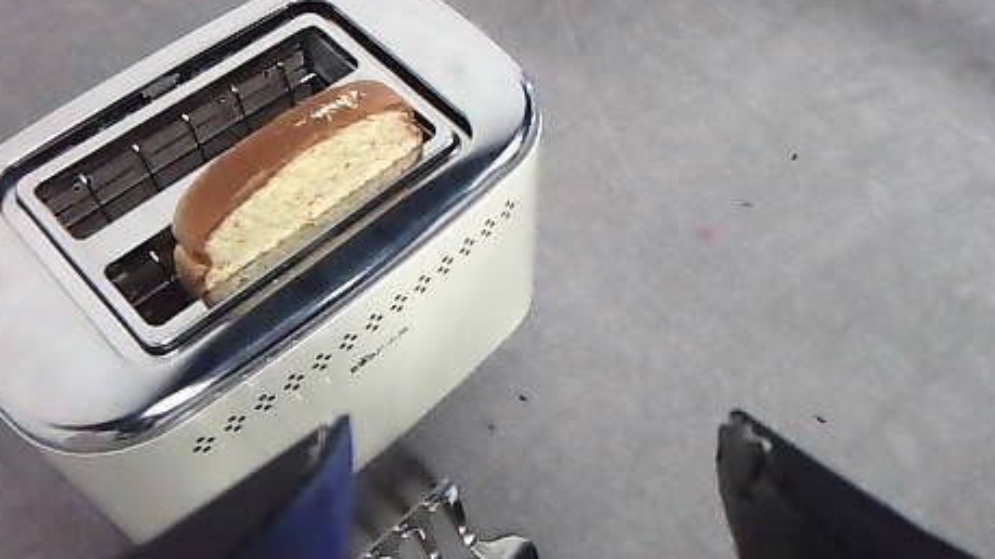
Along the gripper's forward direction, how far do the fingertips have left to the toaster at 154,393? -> 20.0 cm
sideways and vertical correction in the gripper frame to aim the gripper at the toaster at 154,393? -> 13.8 cm to the left; 10.2 cm down
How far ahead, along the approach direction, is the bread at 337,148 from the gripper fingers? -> 24.3 cm
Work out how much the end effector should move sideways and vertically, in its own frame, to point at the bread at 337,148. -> 7.5 cm to the left; 2.2 cm down
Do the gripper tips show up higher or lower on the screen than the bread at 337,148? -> lower
